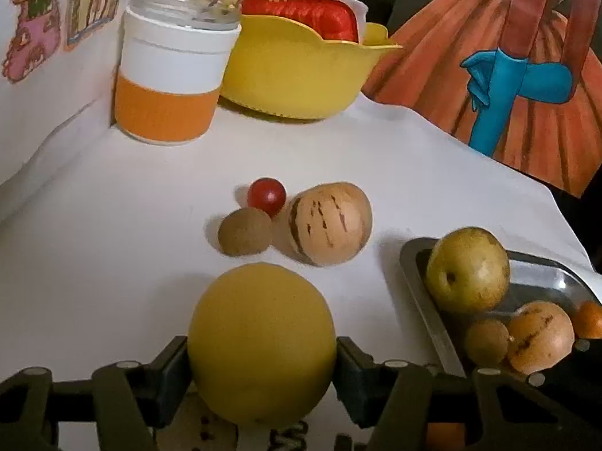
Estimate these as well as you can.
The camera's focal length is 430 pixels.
nearer the camera? the large yellow citrus fruit at [262, 348] or the orange-and-white cup at [179, 40]
Reply in plain English.
The large yellow citrus fruit is in front.
Does a 2.7 cm opening suffice to grasp the large yellow citrus fruit at [262, 348] across its width? Return a boolean.
false
